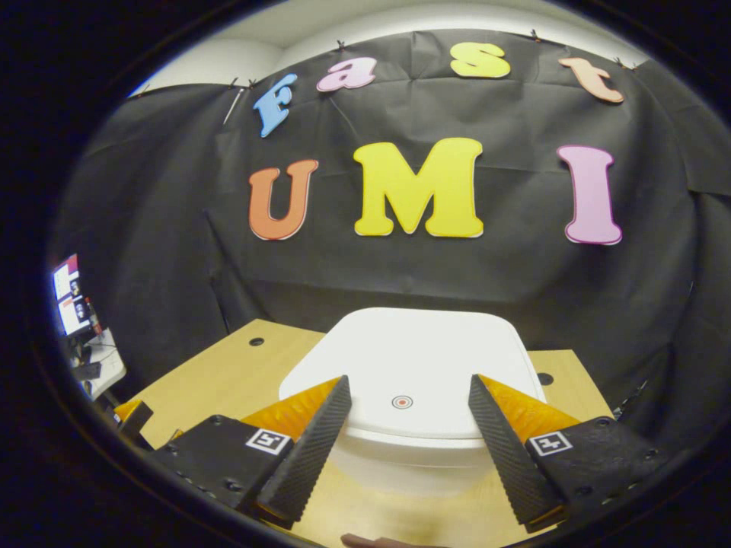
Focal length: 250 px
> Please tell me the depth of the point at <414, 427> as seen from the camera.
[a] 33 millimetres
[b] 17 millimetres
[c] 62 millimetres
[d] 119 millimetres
d
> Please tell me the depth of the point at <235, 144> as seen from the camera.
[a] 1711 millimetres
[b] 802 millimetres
b
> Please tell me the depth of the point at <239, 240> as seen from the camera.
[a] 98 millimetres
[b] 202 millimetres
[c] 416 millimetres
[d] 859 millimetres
d
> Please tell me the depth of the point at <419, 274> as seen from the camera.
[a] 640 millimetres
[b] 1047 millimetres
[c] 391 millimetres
a
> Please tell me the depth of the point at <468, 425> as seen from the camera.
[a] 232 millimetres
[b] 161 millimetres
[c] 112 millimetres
c
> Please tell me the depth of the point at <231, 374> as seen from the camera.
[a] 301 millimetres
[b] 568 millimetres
b
